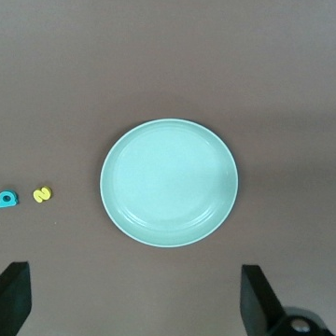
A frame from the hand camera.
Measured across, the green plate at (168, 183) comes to 199 millimeters.
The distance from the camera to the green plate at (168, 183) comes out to 543 millimeters.
